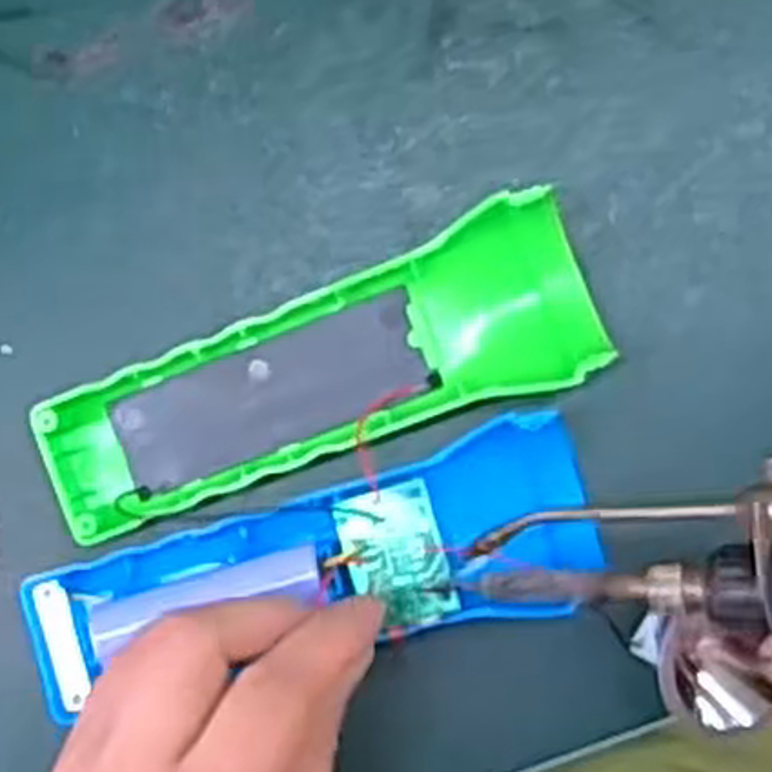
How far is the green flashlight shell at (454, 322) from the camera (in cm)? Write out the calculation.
Edges: (52, 485), (581, 270)
Real size: about 15.8 cm
Size in pixels = sqrt((581 - 52)^2 + (485 - 270)^2) = 571 px
Focal length: about 1320 px
Depth = focal length * real size / size in pixels = 1320 * 15.8 / 571 = 36.5 cm
